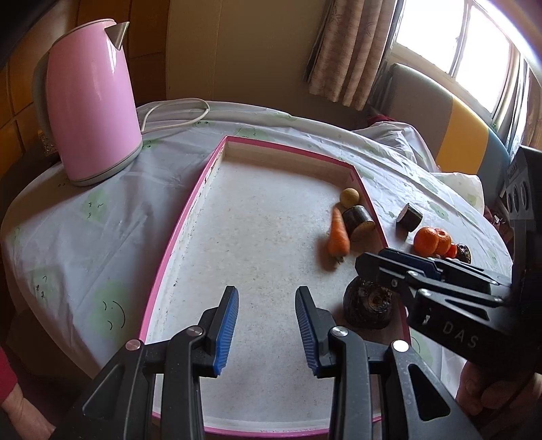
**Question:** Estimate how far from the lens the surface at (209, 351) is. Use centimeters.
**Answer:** About 6.9 centimeters

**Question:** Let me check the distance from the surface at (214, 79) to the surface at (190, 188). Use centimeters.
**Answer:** About 135.0 centimeters

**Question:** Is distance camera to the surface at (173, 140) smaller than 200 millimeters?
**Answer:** No

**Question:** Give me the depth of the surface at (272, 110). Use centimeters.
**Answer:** About 41.0 centimeters

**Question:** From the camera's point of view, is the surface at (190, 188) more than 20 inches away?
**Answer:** No

